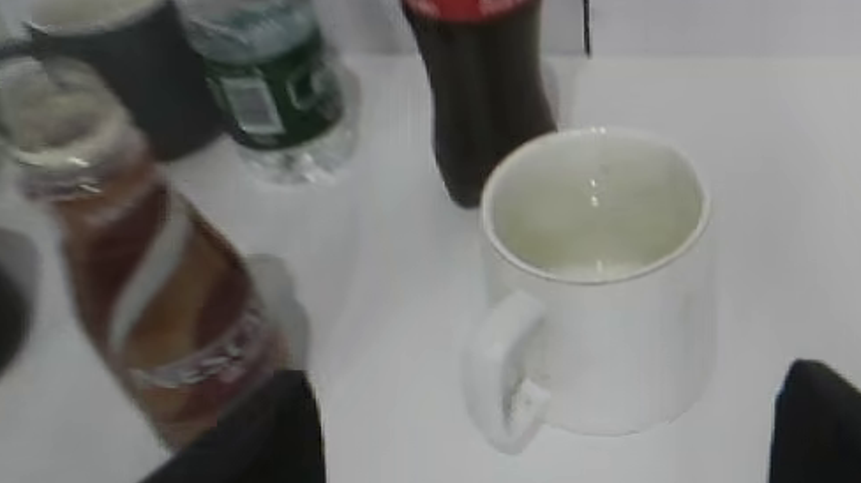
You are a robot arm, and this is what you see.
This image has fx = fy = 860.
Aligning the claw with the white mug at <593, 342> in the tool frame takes 16 mm to the right and 65 mm down.
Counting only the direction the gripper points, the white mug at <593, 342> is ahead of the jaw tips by 136 mm.
